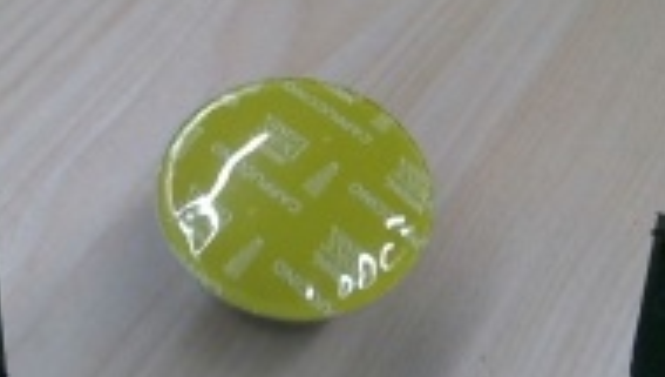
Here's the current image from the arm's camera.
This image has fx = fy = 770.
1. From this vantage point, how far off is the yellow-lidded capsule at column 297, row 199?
The distance between the lens and the yellow-lidded capsule at column 297, row 199 is 145 mm.
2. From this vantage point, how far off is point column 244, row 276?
The distance between the lens and point column 244, row 276 is 137 mm.
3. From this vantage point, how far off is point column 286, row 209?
The distance between the lens and point column 286, row 209 is 144 mm.
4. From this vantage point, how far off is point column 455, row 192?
The distance between the lens and point column 455, row 192 is 194 mm.
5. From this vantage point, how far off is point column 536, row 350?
The distance between the lens and point column 536, row 350 is 175 mm.
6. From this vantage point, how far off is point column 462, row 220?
The distance between the lens and point column 462, row 220 is 190 mm.
